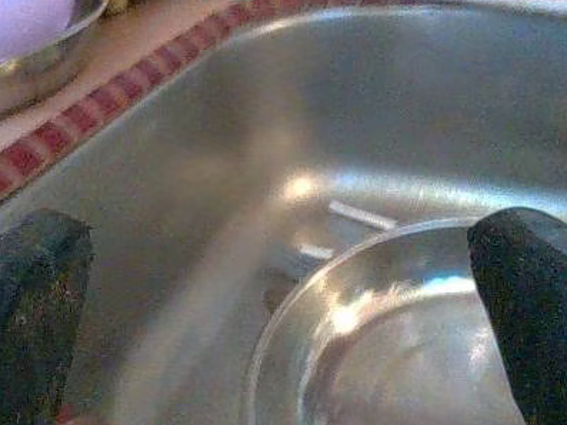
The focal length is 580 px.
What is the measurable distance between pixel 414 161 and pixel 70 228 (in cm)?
34.4

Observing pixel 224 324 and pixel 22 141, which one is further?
pixel 224 324

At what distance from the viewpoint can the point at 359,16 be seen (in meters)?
0.37

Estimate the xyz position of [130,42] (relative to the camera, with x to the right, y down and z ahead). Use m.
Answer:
(-0.094, -0.105, 0.344)

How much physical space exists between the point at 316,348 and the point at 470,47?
0.675 feet

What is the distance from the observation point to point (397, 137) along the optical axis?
0.40m

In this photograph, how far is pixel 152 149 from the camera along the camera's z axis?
1.042 ft

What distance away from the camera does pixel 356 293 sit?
0.920 feet

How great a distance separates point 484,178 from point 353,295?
16.2 cm

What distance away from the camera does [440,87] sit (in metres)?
0.37

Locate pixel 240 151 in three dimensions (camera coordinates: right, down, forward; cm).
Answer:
(-3.0, -4.2, 39.0)

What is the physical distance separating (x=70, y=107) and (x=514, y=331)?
0.820ft

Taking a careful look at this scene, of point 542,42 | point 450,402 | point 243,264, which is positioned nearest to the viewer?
point 450,402

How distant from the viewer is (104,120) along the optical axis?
0.937 ft

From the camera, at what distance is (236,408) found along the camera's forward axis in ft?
1.00

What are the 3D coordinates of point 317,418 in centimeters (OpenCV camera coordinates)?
(1.4, 8.5, 24.3)

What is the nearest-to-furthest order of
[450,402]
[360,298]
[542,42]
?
1. [450,402]
2. [360,298]
3. [542,42]

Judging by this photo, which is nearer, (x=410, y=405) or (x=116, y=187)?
(x=410, y=405)

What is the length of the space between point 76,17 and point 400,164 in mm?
235

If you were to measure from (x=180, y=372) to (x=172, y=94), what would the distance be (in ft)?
0.52

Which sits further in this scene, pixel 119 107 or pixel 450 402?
pixel 119 107

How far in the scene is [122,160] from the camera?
29.7cm

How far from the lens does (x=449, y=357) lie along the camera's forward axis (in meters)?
0.26
